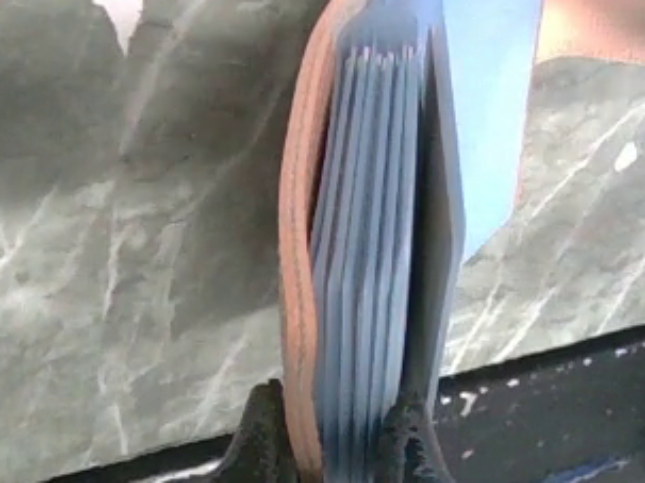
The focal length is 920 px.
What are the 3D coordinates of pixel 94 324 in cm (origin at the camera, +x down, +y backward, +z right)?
(1.8, -20.4, -4.9)

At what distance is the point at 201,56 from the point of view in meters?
0.189

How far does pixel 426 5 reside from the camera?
0.155m

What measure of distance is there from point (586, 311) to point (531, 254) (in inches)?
1.95

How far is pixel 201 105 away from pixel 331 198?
80 mm

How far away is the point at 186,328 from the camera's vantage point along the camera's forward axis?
0.219 m

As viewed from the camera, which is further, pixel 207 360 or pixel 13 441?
pixel 207 360

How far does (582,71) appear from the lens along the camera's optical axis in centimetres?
25.7

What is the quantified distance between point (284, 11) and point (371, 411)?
10.2cm

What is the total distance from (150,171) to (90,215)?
15mm

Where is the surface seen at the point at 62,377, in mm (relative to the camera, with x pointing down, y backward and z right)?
(30, -206, -57)

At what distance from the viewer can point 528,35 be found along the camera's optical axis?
21.0cm

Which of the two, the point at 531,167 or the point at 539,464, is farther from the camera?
the point at 539,464

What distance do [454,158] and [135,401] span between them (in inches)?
4.57

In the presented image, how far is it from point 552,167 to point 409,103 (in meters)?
0.146

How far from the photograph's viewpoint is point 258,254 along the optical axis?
8.71 inches

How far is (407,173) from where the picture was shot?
12.8 cm

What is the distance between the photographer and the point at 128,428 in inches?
8.79

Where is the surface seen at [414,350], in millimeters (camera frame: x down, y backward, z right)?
(16, -134, 14)

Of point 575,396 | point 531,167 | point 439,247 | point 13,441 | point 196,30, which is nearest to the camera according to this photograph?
point 439,247

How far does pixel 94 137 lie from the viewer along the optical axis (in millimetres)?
184

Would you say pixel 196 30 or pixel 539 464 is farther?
pixel 539 464

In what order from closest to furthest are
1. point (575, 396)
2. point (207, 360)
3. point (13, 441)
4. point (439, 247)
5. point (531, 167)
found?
1. point (439, 247)
2. point (13, 441)
3. point (207, 360)
4. point (531, 167)
5. point (575, 396)
